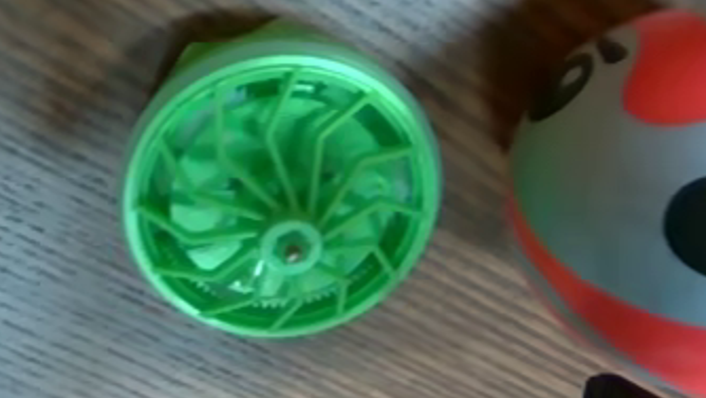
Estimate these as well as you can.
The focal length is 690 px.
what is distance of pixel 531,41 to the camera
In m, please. 0.129 m.
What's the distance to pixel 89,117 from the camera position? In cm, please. 11.9 cm from the camera.
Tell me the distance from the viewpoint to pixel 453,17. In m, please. It's roughly 0.125 m from the lens.
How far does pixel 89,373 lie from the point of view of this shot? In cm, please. Roughly 14.5 cm from the viewpoint.
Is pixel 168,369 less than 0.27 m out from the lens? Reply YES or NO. YES
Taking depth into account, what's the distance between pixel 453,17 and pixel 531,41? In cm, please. My estimate is 1.6 cm.
